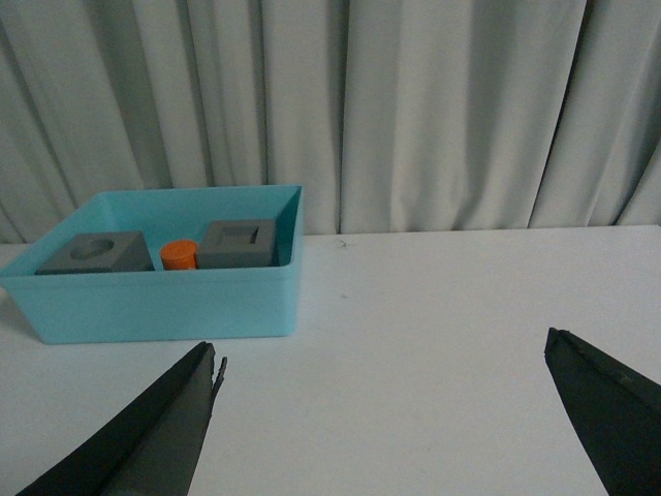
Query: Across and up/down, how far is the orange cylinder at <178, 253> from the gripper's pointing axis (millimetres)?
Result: 194 millimetres to the left, then 180 millimetres down
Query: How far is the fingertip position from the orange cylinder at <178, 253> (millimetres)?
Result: 441 millimetres
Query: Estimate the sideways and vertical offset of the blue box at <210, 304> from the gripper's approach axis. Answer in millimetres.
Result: 143 millimetres to the left, then 207 millimetres down
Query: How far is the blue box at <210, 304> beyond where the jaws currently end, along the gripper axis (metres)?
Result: 0.288 metres
